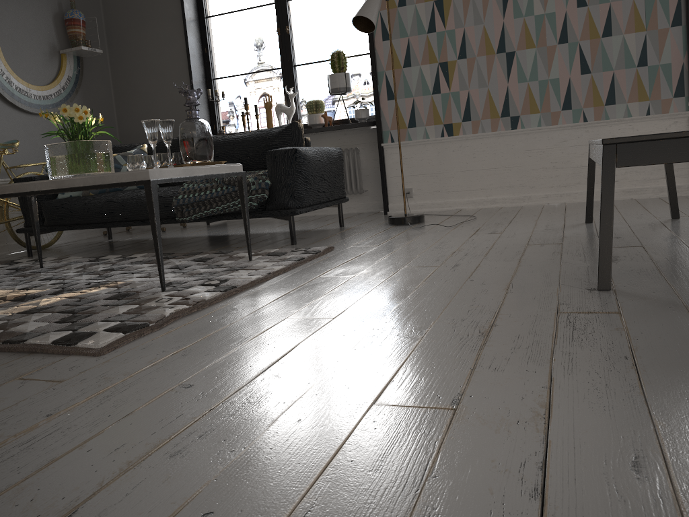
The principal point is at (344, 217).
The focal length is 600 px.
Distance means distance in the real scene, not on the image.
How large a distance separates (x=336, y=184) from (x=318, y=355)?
2.68 metres

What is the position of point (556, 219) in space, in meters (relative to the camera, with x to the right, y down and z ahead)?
(1.29, 0.01, 3.60)

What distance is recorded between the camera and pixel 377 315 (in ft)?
5.85

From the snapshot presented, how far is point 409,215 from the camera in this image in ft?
13.6

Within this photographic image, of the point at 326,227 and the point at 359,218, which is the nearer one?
the point at 326,227

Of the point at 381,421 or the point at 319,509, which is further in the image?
the point at 381,421

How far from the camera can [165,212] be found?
12.5ft

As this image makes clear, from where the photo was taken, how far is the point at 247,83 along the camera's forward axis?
3991cm

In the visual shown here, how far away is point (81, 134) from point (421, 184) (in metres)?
2.81

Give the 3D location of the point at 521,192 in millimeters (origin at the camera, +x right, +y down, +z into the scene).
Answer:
(1388, -196, 4678)

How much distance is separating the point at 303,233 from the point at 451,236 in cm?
122

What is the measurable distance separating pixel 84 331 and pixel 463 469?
135 cm

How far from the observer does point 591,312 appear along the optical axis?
1595mm

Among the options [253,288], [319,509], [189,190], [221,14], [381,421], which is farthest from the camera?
[221,14]

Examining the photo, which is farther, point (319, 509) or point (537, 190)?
point (537, 190)

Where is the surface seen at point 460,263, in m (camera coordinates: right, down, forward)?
(0.48, 0.19, 2.48)

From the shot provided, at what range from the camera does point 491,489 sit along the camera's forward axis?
2.64 ft

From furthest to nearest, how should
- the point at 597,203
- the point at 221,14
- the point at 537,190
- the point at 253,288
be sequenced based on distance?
the point at 221,14, the point at 537,190, the point at 597,203, the point at 253,288

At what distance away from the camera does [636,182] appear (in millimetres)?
4382

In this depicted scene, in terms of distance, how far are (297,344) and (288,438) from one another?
55 centimetres

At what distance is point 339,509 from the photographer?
31.1 inches

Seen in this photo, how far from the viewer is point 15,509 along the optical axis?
87cm

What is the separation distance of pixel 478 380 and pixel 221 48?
41.7 metres
